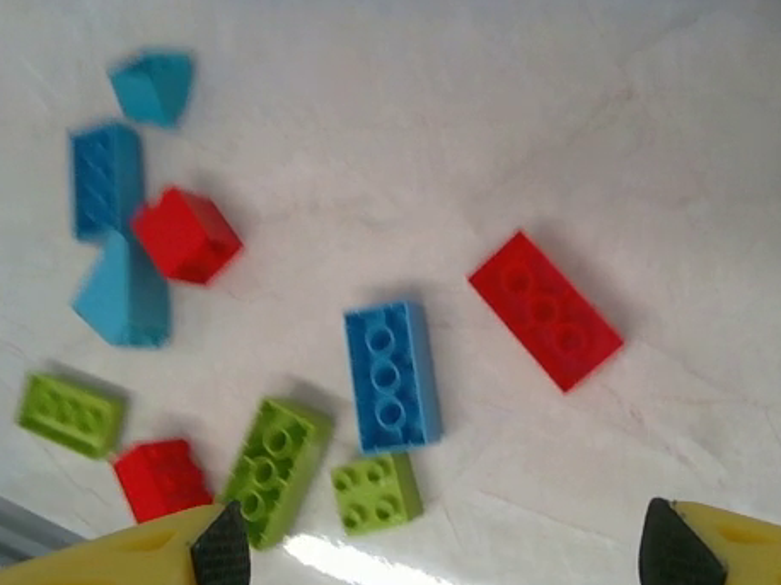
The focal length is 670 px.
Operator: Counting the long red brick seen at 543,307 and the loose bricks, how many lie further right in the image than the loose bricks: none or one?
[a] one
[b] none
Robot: a
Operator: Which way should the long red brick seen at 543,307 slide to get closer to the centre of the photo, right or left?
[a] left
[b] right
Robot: a
